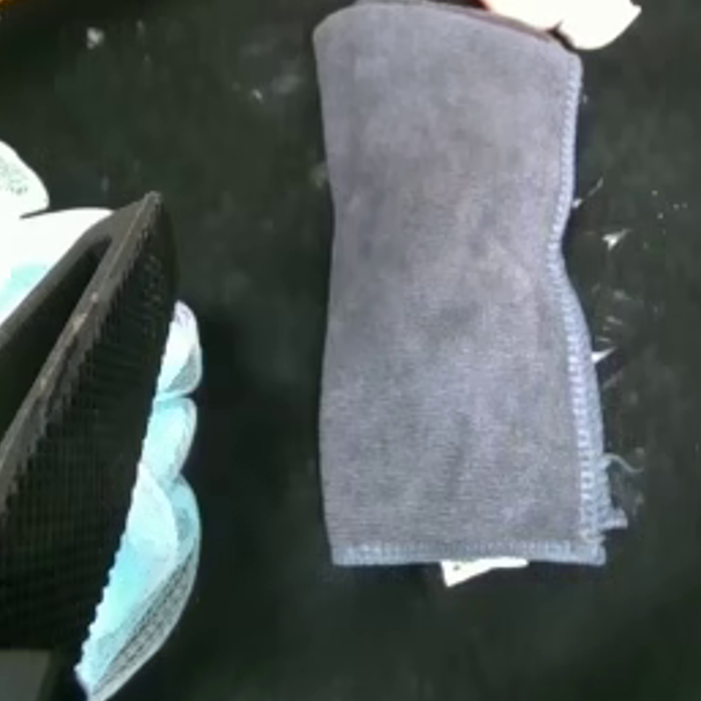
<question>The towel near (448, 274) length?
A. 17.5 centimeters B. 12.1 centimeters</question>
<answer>A</answer>
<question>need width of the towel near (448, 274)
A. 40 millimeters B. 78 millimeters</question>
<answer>B</answer>
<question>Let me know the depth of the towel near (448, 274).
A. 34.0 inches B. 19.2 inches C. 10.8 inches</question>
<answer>C</answer>
